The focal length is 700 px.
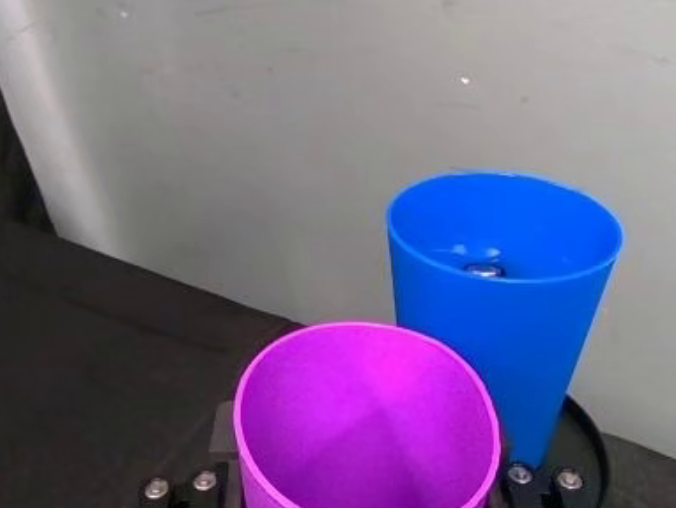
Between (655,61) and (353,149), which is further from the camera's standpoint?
(353,149)

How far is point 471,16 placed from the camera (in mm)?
571

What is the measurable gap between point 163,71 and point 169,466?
54.6 cm

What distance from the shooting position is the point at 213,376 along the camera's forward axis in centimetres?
40.0

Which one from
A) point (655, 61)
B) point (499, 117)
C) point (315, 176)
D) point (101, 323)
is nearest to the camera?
point (101, 323)

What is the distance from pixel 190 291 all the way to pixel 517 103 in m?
0.324

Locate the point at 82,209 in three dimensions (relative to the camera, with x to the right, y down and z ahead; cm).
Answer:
(-38.3, -6.6, 102.4)

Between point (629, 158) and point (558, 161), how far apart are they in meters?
0.058

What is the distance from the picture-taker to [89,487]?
13.68 inches

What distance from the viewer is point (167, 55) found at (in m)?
0.766

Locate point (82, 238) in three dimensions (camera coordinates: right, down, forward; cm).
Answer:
(-39.3, -2.5, 105.6)

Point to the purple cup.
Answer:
(363, 454)

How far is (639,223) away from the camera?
60.7 cm

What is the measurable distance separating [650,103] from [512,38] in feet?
0.389

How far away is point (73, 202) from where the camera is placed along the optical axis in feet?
3.331

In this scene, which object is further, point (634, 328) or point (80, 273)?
point (634, 328)

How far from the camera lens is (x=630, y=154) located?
575 millimetres

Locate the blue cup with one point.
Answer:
(501, 282)

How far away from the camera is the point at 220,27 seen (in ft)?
2.317
